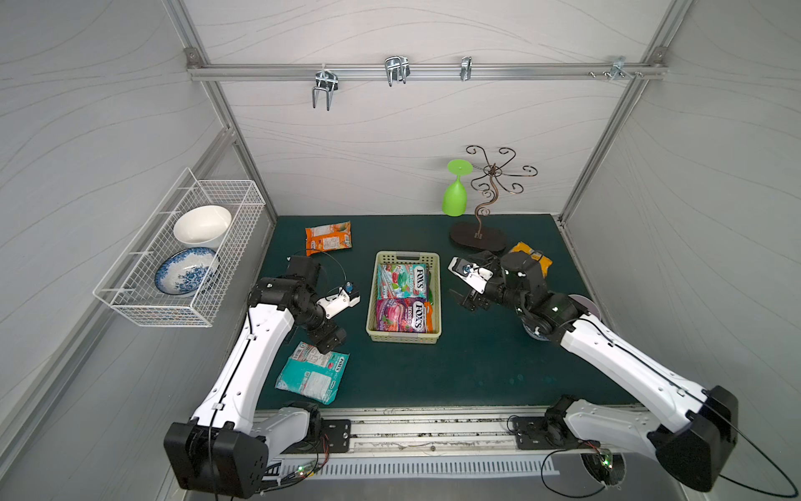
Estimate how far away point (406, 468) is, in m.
0.712
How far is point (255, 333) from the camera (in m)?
0.469
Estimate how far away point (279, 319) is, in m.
0.487
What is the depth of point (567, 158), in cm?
108.0
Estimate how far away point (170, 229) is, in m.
0.678
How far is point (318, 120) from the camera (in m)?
0.958
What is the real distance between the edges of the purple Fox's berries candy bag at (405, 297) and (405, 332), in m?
0.108
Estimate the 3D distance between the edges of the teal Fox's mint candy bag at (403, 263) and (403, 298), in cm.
12.0
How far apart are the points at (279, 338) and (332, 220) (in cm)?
77.5
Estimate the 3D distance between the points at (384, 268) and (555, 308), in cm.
57.3
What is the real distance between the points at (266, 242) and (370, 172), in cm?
50.3
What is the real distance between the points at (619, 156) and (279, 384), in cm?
121.2
